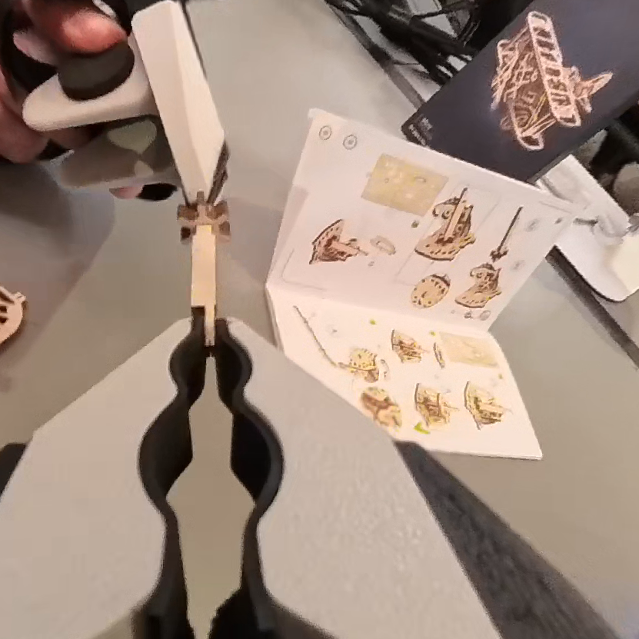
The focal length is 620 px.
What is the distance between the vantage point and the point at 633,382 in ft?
1.605

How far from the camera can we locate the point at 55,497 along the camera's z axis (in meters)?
0.078

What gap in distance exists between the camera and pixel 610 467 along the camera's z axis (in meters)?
0.406

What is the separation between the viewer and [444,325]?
1.301 ft

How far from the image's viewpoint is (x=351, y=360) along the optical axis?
32.8 centimetres

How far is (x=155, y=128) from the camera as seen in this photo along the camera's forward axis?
22.0 centimetres
